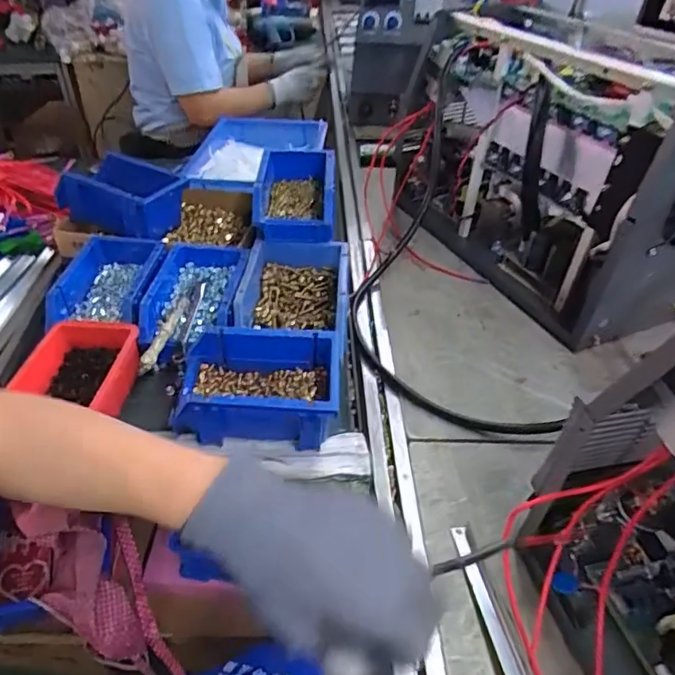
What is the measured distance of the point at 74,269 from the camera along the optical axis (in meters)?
0.665

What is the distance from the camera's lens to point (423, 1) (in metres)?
1.145

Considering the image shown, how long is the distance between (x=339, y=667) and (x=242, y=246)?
0.512 metres

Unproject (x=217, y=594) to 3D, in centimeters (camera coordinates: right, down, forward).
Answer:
(-17.2, 36.8, 73.6)

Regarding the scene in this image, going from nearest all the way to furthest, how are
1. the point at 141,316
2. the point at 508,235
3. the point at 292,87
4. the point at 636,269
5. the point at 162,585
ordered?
1. the point at 141,316
2. the point at 636,269
3. the point at 162,585
4. the point at 508,235
5. the point at 292,87

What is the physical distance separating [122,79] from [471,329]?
1.399m

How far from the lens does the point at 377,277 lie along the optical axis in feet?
2.603

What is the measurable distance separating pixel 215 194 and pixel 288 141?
297 mm

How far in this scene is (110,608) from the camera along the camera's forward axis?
642 mm

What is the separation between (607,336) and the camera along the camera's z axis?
694 mm

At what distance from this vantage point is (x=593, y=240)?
66.8 cm

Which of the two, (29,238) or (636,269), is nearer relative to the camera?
(636,269)

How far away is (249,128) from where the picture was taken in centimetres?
100.8

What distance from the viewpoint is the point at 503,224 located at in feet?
2.780

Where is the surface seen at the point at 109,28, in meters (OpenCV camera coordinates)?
(-0.720, -0.972, 1.657)

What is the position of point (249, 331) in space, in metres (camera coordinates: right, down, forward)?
(-0.090, -0.005, 0.536)

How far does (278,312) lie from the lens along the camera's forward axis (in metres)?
0.642

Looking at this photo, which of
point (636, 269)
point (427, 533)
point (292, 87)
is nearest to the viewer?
point (427, 533)

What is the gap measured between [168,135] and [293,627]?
1.315 metres

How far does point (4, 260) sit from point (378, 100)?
858 millimetres

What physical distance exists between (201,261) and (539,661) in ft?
1.796

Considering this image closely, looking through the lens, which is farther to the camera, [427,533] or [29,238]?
[29,238]

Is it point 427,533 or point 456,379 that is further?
point 456,379
